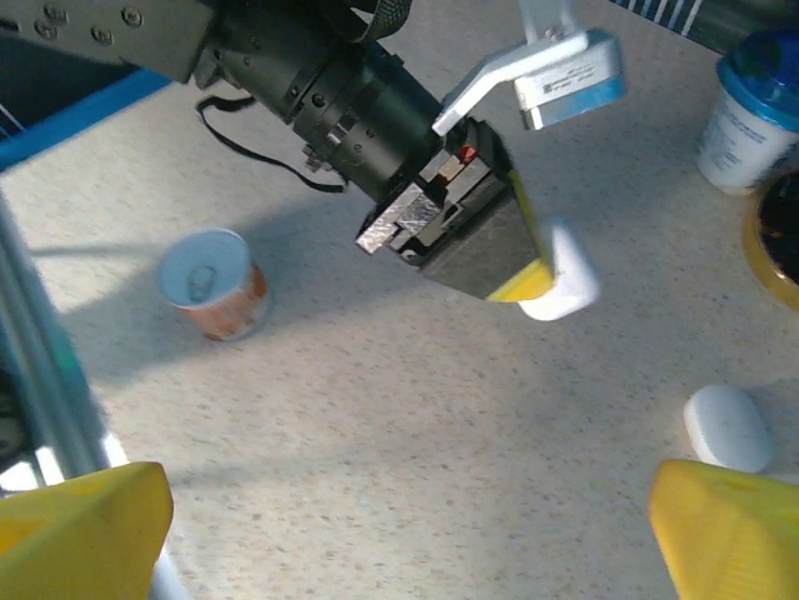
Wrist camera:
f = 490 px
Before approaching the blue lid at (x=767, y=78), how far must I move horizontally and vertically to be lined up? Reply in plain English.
Along its own axes, the gripper should go toward the blue lid at (x=767, y=78) by 26.9 cm to the right and 6.4 cm up.
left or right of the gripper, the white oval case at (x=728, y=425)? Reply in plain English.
To bring the tool in line with the white oval case at (x=728, y=425), nudge it right.
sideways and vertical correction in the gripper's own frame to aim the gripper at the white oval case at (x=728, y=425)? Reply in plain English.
Aligning the claw with the white oval case at (x=728, y=425) in the gripper frame takes 21.2 cm to the right and 13.8 cm down.
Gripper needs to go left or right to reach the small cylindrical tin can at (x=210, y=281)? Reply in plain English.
To grasp the small cylindrical tin can at (x=210, y=281), the jaws have to slide left.
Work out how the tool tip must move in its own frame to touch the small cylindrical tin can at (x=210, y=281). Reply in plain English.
In the gripper frame, the offset from the fingertips to the small cylindrical tin can at (x=210, y=281) is 14.9 cm to the left, 7.7 cm down and 27.4 cm forward.
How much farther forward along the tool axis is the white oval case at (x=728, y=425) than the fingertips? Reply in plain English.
Only counting the approach direction, the white oval case at (x=728, y=425) is forward of the fingertip plane by 18.2 cm.
